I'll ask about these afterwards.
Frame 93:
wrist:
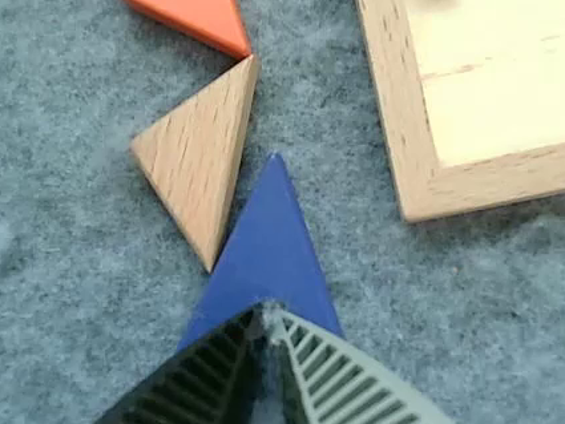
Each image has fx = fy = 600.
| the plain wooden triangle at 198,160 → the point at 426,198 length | 5 cm |
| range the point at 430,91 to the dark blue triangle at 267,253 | 5 cm |
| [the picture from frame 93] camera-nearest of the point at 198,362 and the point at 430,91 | the point at 198,362 |
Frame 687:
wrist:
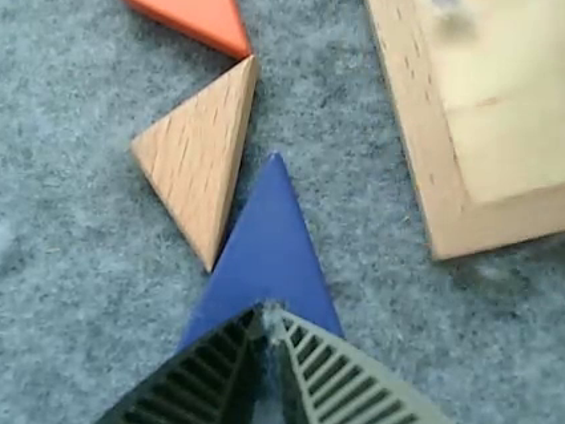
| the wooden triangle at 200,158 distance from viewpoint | 13 cm |
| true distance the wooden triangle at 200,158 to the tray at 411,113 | 5 cm |
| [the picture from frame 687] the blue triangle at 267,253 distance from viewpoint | 13 cm |
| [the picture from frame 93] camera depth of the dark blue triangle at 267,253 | 13 cm |
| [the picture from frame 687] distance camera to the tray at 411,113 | 13 cm |
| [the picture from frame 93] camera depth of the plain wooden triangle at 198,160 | 13 cm |
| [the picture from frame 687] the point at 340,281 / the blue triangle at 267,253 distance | 2 cm |
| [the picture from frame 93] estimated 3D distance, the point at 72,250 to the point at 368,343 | 7 cm |
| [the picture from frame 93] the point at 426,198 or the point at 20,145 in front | the point at 426,198 |
